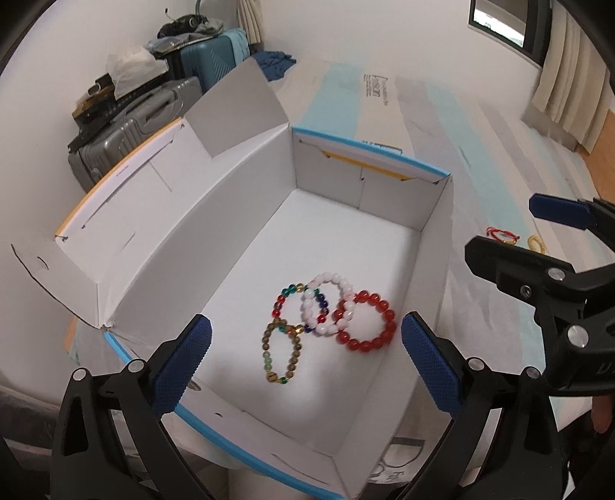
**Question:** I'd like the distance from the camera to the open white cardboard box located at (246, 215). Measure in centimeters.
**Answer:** Roughly 29.8 centimeters.

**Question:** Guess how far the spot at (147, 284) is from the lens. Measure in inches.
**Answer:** The camera is 7.3 inches from the spot at (147, 284).

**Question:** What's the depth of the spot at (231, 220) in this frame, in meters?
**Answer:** 0.275 meters, roughly.

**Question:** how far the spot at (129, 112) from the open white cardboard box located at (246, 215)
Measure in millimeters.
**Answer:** 534 millimeters or so.

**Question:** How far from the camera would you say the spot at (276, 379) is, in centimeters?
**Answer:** It's 22.5 centimeters away.

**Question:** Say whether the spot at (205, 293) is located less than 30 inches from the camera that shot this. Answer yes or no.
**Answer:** Yes.

